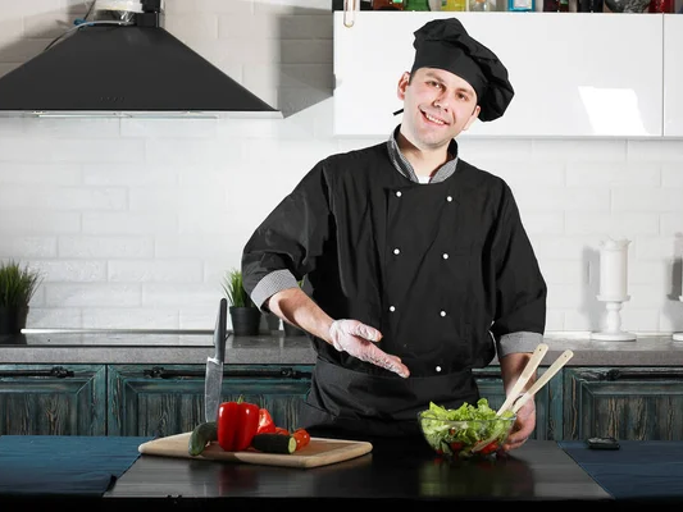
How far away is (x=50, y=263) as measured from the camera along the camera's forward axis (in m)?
5.07

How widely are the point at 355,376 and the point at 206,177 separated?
2175 millimetres

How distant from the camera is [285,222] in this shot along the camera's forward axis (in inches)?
124

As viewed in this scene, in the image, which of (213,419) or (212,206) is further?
(212,206)

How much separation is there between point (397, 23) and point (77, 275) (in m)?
1.75

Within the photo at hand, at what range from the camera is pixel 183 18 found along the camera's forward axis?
16.5 ft

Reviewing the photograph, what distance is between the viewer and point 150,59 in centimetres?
457

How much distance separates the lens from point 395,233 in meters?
3.21

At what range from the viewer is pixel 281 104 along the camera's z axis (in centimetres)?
502

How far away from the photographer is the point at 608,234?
16.8 feet

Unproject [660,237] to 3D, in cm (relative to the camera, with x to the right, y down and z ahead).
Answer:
(139, -8, 512)

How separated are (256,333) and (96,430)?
2.77 feet

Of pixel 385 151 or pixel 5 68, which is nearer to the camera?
pixel 385 151

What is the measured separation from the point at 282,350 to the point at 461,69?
160 centimetres

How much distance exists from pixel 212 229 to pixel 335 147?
64 cm

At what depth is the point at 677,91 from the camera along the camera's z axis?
15.3 feet

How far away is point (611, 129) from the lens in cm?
468

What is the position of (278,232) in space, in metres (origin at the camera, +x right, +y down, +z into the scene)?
(-0.17, -0.06, 3.13)

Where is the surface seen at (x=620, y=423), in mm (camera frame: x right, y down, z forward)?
(1046, 626, 4414)

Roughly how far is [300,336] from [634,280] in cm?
149

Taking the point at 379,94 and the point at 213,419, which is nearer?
the point at 213,419
